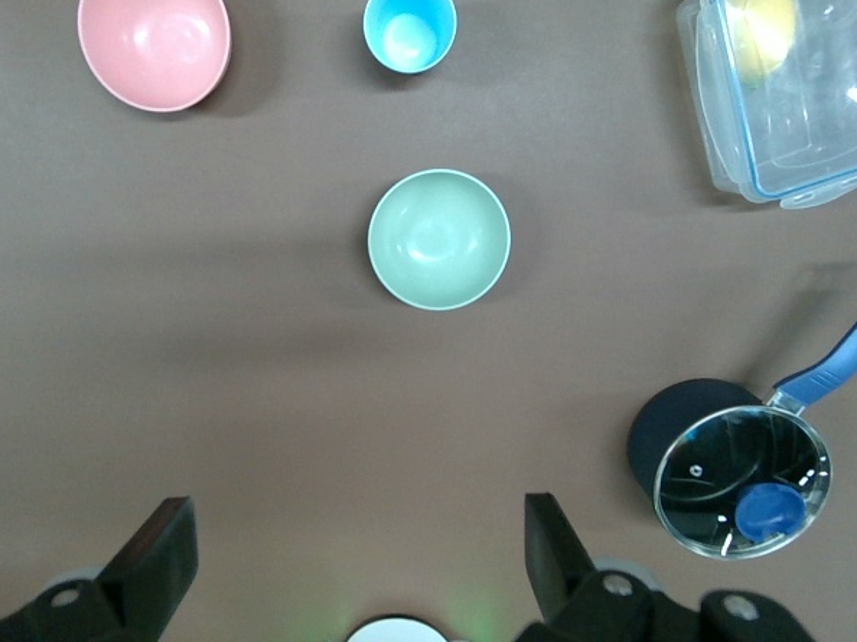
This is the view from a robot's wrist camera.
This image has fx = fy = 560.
Q1. How far are you from the green bowl @ (439, 237)? Measure from the fingertips. No need to be exact.
A1. It measures 430 mm.

